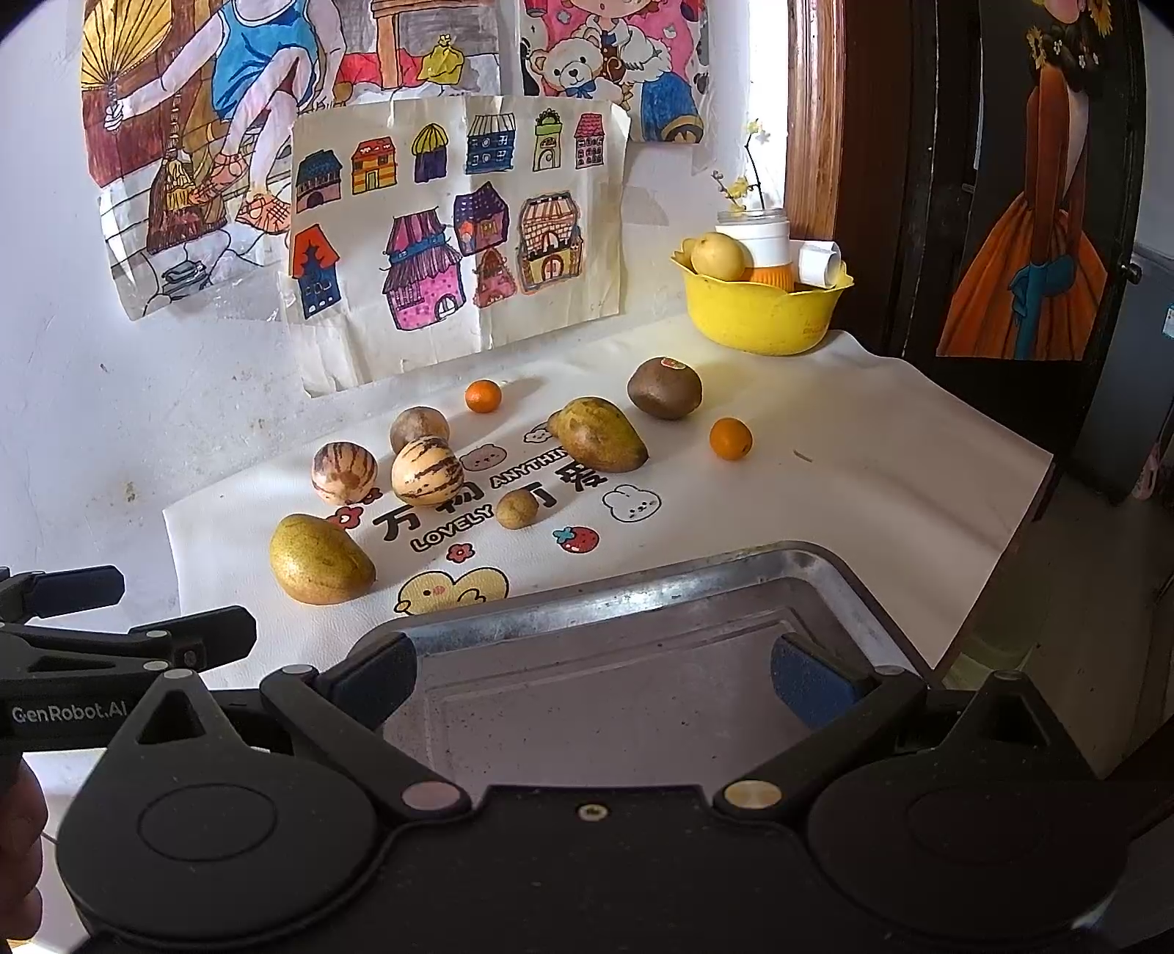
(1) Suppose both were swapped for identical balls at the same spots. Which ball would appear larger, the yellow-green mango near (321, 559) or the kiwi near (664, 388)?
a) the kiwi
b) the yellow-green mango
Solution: b) the yellow-green mango
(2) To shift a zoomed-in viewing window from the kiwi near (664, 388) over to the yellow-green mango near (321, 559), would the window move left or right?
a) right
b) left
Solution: b) left
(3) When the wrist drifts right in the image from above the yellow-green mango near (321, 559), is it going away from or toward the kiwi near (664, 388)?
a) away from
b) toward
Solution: b) toward
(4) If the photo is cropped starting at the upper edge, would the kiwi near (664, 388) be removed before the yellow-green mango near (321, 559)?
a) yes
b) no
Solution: a) yes
